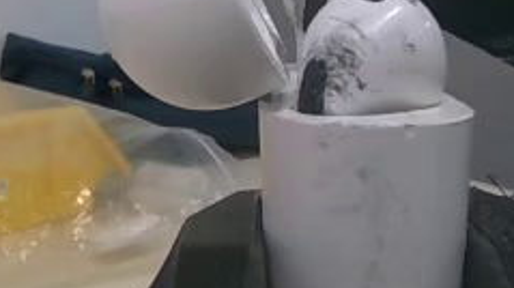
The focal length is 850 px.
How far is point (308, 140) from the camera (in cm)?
7.7
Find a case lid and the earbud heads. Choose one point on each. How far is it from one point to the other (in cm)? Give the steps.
Case lid: pixel (188, 3), depth ≈ 8.3 cm
Earbud heads: pixel (353, 16), depth ≈ 7.9 cm
Gap across the image ≈ 1.6 cm
Depth gap = 8.3 − 7.9 = 0.4 cm
Distance = √(gap across the image² + depth gap²) = √(1.6² + 0.4²) = 1.6 cm
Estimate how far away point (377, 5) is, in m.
0.079
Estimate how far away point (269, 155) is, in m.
0.082
